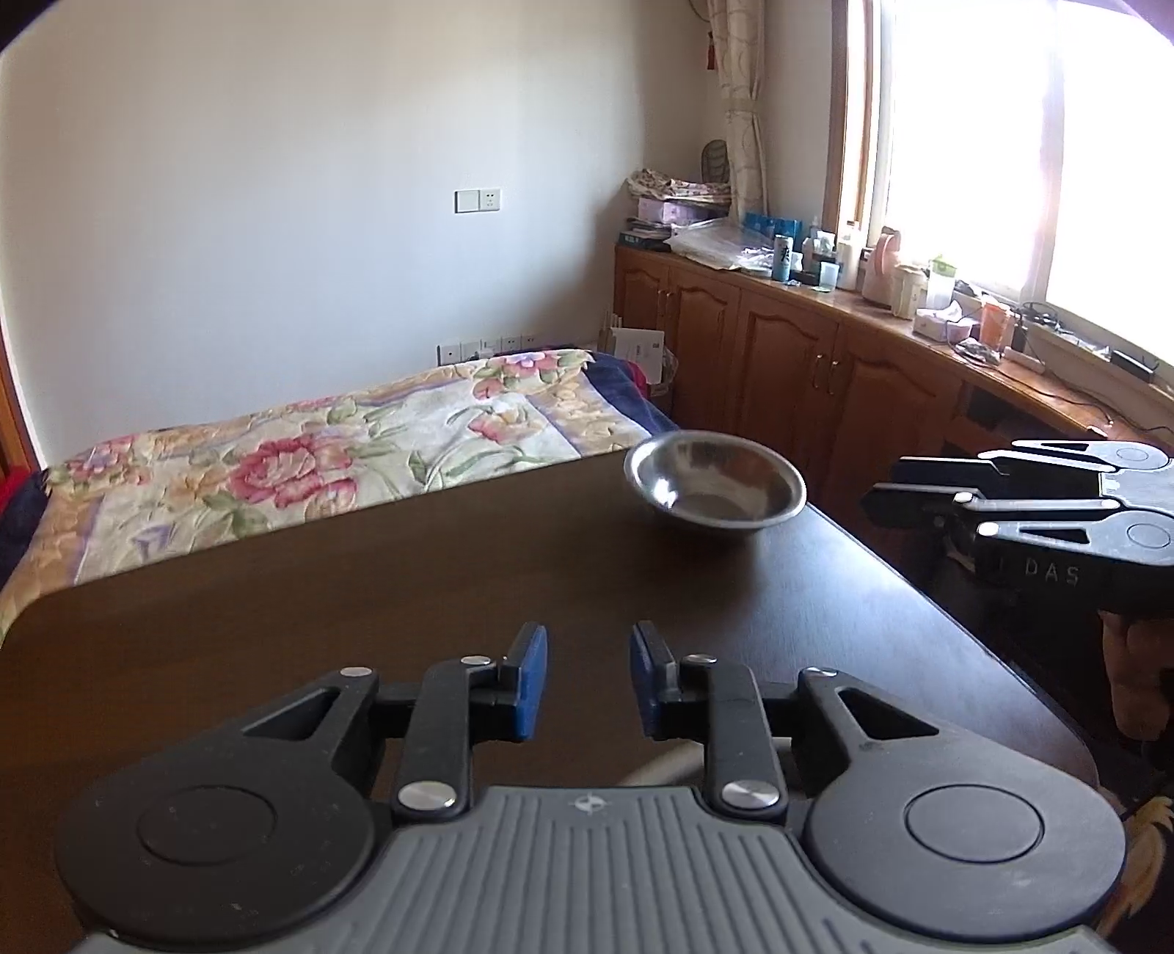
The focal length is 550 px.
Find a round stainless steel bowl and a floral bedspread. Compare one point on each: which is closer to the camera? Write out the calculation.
Round stainless steel bowl: pixel (715, 481), depth ≈ 43.9 cm
Floral bedspread: pixel (132, 501), depth ≈ 78.6 cm
Comparison: 43.9 < 78.6
Closer: round stainless steel bowl
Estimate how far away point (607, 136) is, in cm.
181.2
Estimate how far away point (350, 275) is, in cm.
168.4
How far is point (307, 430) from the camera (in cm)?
107.3
